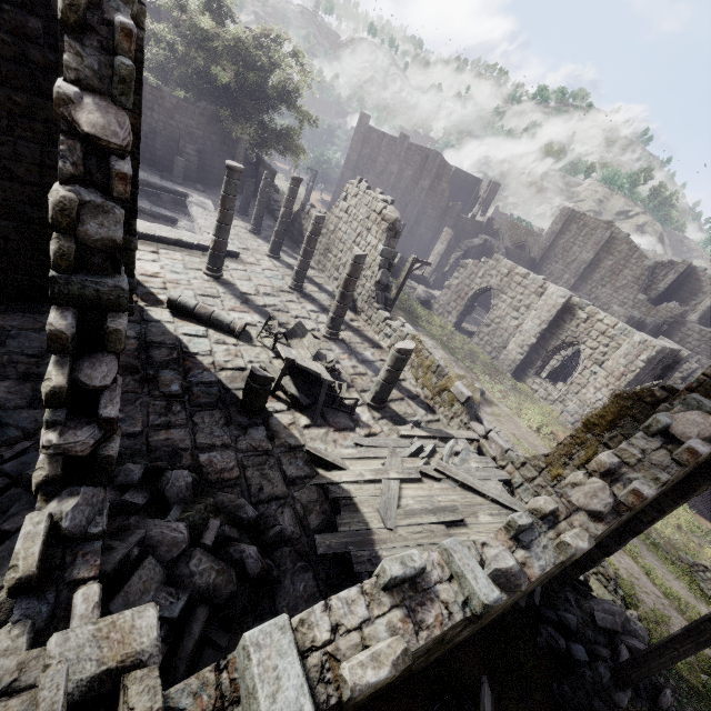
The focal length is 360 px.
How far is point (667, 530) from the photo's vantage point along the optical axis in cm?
1430

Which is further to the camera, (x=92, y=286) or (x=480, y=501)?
(x=480, y=501)

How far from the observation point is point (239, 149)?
2338 centimetres

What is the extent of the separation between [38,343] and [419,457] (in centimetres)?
888

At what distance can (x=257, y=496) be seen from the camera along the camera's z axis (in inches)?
263

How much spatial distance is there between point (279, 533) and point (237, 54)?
28772mm

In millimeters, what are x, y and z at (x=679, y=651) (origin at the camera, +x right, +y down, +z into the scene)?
(5380, 4919, 5906)

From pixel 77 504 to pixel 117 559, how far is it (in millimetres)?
963

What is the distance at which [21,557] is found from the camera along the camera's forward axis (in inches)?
125

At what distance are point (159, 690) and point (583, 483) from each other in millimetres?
5904

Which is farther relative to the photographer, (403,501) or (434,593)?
(403,501)

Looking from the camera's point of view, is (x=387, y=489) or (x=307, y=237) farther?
(x=307, y=237)

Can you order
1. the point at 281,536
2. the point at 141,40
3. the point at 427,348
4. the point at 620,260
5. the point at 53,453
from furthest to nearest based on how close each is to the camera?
the point at 620,260 > the point at 427,348 > the point at 141,40 > the point at 281,536 > the point at 53,453

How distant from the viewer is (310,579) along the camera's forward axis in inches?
230

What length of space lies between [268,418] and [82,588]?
16.8ft

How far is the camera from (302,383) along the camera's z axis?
1027cm

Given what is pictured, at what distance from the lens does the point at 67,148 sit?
386 cm

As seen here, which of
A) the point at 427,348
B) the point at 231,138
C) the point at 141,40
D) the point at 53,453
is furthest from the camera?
the point at 231,138

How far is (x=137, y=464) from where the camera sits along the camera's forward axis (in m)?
5.75

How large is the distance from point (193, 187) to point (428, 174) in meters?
29.4

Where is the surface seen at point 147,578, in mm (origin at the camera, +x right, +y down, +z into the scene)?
(-2525, 2700, 4309)

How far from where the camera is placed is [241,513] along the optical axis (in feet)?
19.3

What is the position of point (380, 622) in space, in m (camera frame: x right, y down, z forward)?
(0.26, 2.83, 3.76)
